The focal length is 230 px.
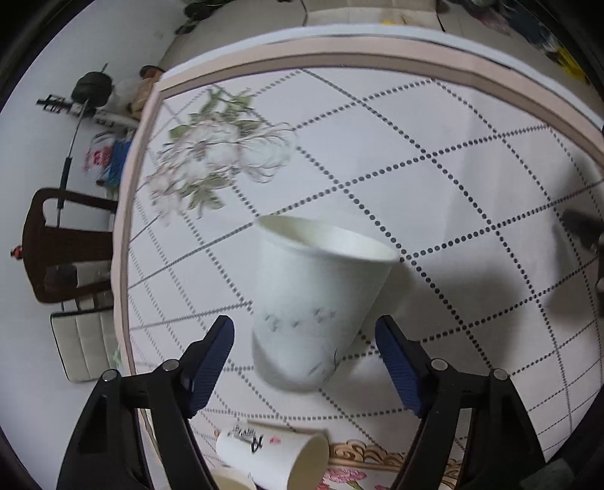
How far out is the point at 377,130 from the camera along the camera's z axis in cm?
14.0

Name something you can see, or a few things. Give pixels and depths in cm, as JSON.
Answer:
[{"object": "white checked tablecloth", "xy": [453, 170], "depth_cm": 12.3}]

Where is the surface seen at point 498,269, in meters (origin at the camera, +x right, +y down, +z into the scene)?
(0.131, 0.009, 0.115)

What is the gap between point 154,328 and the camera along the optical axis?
245mm

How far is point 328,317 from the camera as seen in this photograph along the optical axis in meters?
0.097

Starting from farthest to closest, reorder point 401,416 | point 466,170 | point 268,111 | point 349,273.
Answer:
point 268,111
point 401,416
point 466,170
point 349,273

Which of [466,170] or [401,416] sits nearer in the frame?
[466,170]

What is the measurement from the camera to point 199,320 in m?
0.209

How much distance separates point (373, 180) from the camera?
144mm

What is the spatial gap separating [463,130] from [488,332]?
0.143 metres

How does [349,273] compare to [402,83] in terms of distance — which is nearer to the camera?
[349,273]

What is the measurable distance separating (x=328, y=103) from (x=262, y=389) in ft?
0.827

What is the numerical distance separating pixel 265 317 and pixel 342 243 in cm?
6.8

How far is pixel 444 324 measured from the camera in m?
0.131

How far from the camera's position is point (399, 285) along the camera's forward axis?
142mm

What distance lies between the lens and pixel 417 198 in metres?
0.134

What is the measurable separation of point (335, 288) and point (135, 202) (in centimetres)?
30.0

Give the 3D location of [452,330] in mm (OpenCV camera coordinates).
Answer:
(101, 51, 129)
